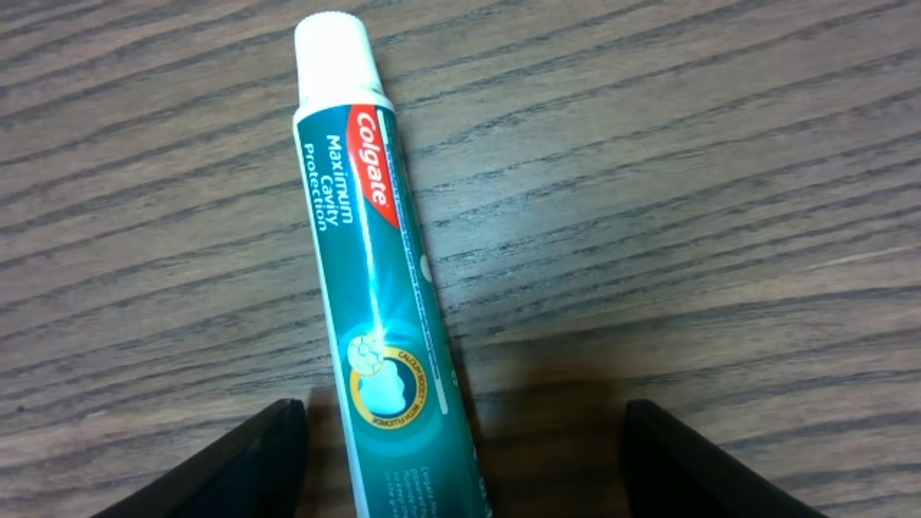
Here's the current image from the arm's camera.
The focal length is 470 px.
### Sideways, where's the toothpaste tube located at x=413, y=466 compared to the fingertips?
Approximately 0.7 cm to the left.

